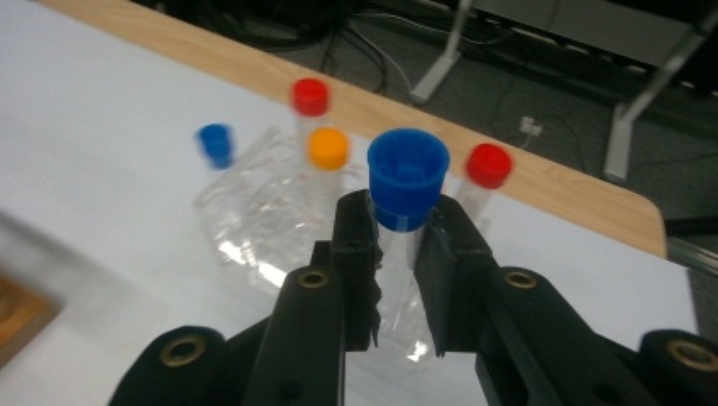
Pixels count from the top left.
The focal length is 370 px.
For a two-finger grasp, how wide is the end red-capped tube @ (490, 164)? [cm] approximately 1.9 cm
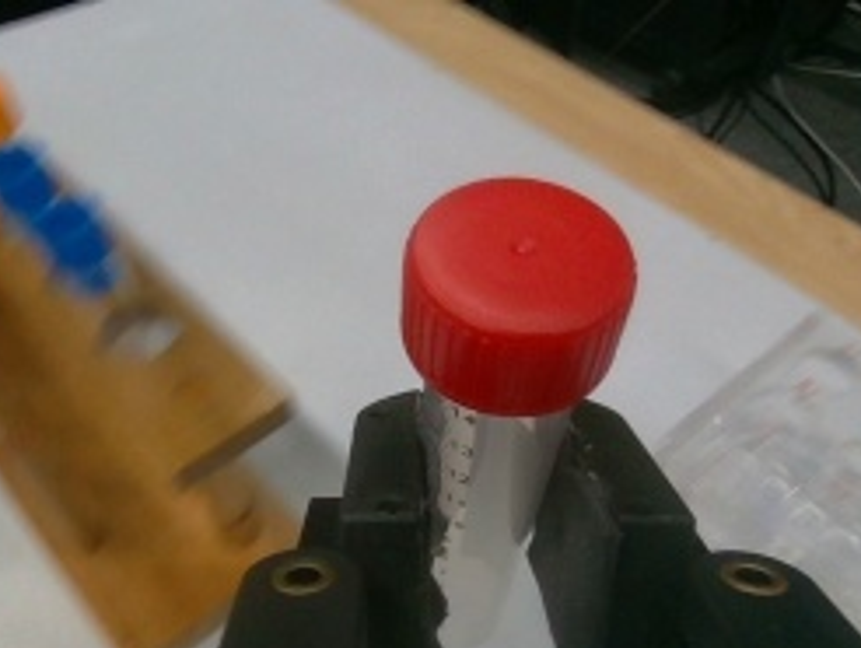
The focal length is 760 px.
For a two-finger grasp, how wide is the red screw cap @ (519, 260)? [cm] approximately 1.8 cm
